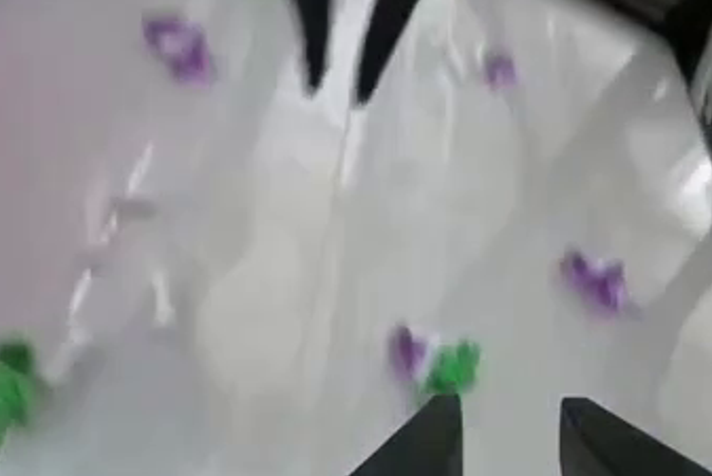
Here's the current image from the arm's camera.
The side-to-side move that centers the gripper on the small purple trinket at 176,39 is 15 centimetres to the left.
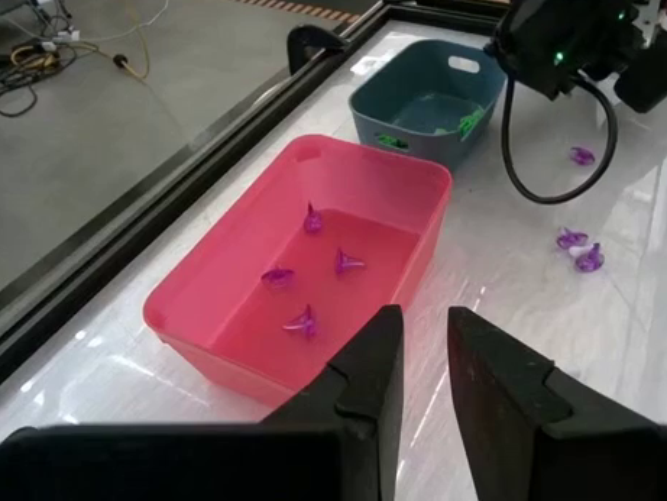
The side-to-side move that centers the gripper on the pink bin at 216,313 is 12 centimetres to the left.
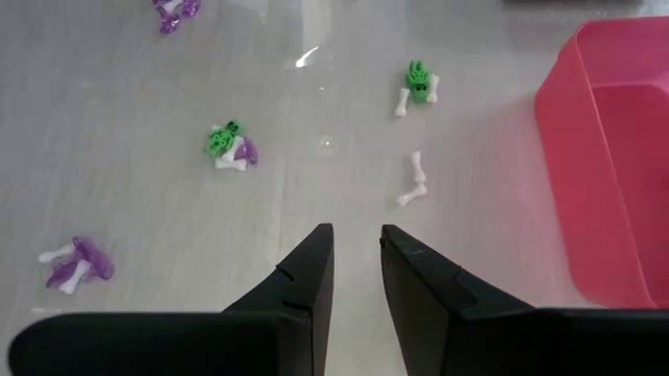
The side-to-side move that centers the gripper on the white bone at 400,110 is 4 centimetres to the right.
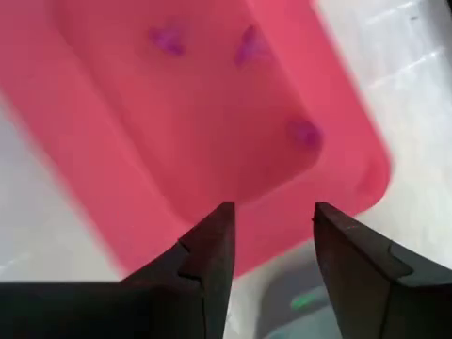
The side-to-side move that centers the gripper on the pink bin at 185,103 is 5 centimetres to the left.
